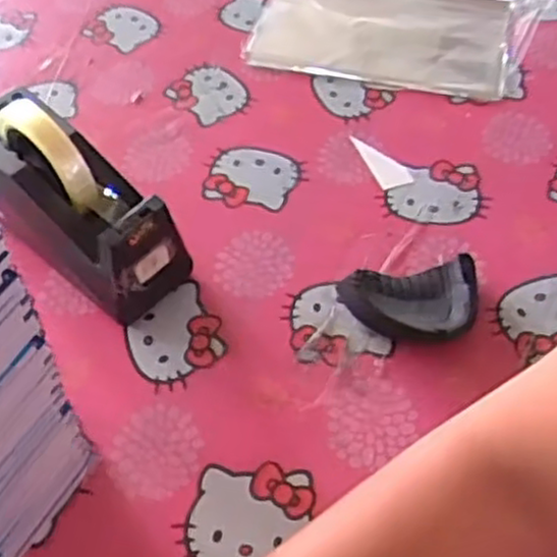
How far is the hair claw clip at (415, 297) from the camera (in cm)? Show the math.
Edges: (338, 302), (477, 280)
Actual size ≈ 10.7 cm
Size in pixels = √((477 - 338)² + (302 - 280)²) = 141 px
Focal length ≈ 760 px
Distance = focal length × actual size / size in pixels = 760 × 10.7 / 141 = 57.7 cm
